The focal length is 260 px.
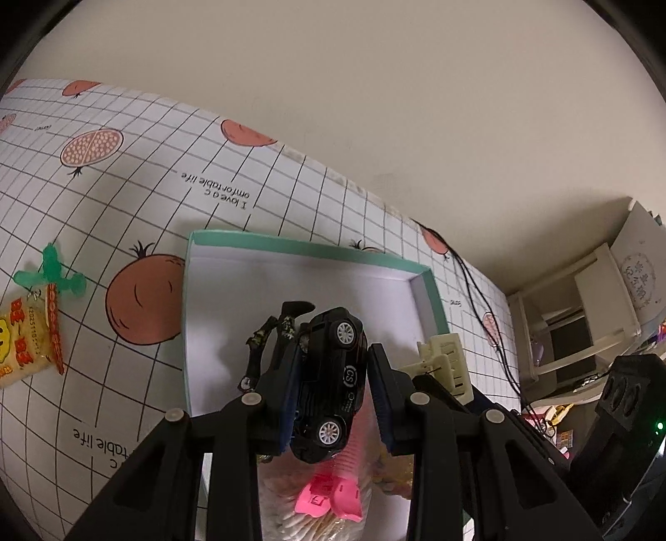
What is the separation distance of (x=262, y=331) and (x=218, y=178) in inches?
5.89

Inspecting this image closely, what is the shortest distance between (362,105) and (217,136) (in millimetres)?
176

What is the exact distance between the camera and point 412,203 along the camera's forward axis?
1.265ft

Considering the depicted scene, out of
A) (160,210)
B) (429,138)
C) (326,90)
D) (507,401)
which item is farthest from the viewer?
(507,401)

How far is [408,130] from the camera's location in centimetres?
28.1

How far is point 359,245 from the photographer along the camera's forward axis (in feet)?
0.847

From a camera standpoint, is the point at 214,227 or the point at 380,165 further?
the point at 380,165

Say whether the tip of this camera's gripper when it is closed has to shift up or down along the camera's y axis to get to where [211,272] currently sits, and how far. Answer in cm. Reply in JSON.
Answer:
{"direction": "up", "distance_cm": 4.4}

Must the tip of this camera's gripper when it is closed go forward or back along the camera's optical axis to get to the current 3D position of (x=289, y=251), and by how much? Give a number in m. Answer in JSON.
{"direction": "forward", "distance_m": 0.054}

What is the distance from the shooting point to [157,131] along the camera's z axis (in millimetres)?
178

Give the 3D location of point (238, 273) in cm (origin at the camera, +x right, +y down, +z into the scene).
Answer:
(-6.5, -0.9, 17.2)

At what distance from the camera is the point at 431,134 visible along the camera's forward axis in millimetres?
280

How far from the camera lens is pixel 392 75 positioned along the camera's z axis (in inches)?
8.56

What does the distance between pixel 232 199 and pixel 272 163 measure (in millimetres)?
72

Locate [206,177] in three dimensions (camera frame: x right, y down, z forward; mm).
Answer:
(-110, -95, 192)

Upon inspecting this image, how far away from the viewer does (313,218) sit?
9.43 inches

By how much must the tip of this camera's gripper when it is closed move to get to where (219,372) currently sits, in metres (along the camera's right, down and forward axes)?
(-0.068, 0.018, 0.010)

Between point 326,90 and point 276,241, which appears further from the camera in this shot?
point 326,90

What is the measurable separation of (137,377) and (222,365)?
5.6cm

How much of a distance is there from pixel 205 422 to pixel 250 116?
1.063ft

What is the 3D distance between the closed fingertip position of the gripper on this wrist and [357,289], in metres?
0.104

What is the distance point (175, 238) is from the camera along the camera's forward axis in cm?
15.9

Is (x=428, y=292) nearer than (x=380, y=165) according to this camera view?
Yes

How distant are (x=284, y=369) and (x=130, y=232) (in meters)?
0.153

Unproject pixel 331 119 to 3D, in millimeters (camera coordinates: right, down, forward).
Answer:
(0, -212, 276)

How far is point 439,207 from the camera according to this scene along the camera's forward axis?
1.262 ft

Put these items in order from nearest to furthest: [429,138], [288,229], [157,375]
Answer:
1. [157,375]
2. [288,229]
3. [429,138]
